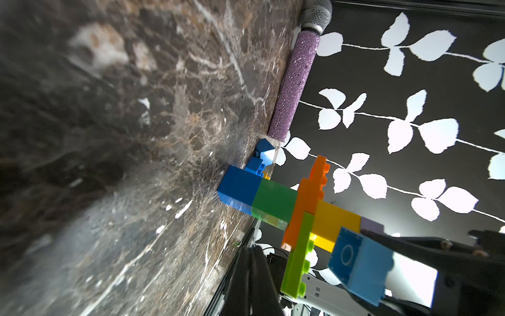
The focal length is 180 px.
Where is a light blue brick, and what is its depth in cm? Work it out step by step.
Position in the image: (358, 267)
Opposite edges: (348, 290), (372, 240)
Size in pixels = √((372 − 348)² + (290 − 240)²) = 55 px
Actual size ≈ 3.2 cm
Depth = focal length × actual size / size in pixels = 180 × 3.2 / 55 = 10.5 cm
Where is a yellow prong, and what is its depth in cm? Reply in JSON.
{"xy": [336, 222], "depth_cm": 15.9}
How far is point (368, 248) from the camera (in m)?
0.109
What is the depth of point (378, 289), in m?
0.105
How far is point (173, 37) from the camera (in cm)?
7.8
